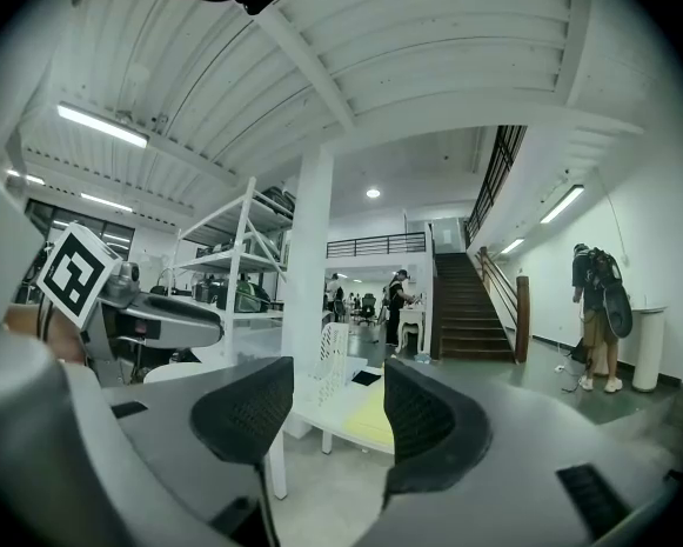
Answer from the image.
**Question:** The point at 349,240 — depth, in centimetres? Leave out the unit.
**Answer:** 780.9

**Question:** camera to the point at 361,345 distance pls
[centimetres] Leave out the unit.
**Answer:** 347.5

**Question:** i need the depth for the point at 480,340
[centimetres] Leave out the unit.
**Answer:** 244.1

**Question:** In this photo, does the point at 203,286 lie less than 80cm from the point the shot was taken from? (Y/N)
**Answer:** N

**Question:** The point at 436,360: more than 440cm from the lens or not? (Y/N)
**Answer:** N

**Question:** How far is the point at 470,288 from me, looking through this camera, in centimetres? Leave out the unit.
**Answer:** 378.6

